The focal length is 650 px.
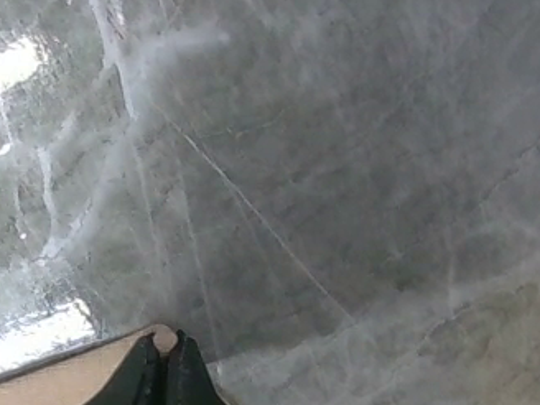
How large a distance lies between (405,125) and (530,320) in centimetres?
5.6

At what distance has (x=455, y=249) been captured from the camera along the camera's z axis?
14.4 centimetres

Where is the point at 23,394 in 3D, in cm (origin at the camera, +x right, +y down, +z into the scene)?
(-5.9, 4.6, 14.7)

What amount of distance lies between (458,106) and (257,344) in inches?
2.59

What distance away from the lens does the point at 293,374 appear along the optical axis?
151mm

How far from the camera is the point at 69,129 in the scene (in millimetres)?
126

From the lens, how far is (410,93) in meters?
0.13

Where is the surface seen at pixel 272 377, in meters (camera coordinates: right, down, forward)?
(0.000, 0.042, 0.151)

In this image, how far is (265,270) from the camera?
14.1 cm

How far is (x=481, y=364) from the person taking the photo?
0.15m

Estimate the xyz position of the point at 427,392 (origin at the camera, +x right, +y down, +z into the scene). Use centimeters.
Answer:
(3.7, 4.6, 15.7)

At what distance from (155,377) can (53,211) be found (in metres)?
0.04

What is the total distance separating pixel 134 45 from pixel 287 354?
0.249 feet

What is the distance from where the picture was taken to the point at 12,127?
125 millimetres

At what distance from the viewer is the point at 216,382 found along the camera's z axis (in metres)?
0.15

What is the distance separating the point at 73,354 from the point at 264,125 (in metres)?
0.07

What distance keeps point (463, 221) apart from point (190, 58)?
0.216 ft

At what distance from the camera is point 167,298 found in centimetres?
14.1
